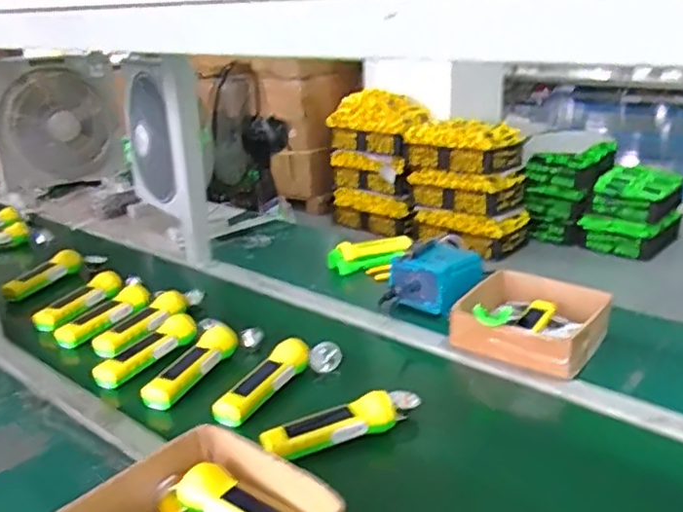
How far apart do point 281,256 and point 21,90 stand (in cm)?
93.8

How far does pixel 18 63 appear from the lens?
5.675ft

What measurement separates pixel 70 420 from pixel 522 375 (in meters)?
0.631

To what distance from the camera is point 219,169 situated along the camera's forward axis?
2126 mm

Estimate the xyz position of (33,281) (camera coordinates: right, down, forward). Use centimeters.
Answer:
(-61.5, 5.2, 129.6)

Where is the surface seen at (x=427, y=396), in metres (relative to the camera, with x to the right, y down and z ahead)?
(0.145, 0.238, 1.047)

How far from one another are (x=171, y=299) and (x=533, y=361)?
24.71 inches

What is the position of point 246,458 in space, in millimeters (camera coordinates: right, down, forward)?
(-98, 211, 657)

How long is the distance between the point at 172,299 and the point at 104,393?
0.757 feet

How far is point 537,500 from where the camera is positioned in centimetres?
92.6

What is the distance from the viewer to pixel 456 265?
3.619ft

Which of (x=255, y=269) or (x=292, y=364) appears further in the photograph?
(x=255, y=269)

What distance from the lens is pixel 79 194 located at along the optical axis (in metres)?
1.934

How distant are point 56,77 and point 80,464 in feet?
4.481

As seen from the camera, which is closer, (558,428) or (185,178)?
(558,428)

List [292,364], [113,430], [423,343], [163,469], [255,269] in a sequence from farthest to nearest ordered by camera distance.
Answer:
[255,269]
[423,343]
[292,364]
[113,430]
[163,469]

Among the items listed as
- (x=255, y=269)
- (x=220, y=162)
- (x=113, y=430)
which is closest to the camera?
(x=113, y=430)

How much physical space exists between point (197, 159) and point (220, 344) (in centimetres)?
62.2

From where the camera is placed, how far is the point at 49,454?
2.563ft

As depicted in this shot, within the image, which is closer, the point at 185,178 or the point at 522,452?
the point at 522,452

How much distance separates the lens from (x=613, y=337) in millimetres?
987

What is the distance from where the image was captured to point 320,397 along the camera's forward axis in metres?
0.935

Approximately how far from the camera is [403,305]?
110.4 centimetres
